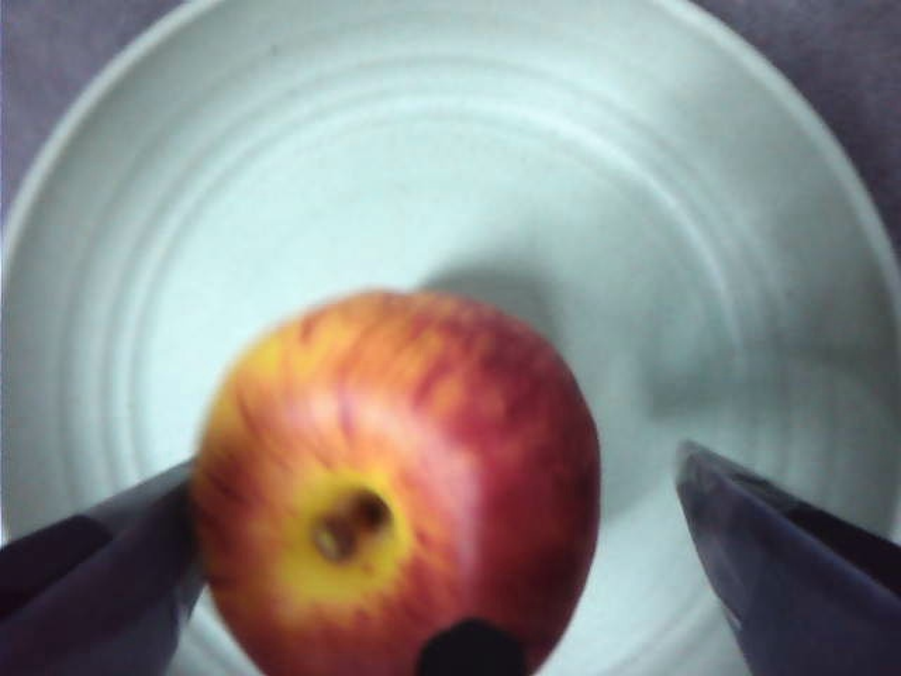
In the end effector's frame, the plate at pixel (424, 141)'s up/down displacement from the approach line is 61 mm up.
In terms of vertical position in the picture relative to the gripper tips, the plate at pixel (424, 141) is further up.
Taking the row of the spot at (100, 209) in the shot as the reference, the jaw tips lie below it.
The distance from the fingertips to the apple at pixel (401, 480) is 51 mm.
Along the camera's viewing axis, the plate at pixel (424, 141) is 148 mm out.
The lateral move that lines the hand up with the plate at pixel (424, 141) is 8 mm left.
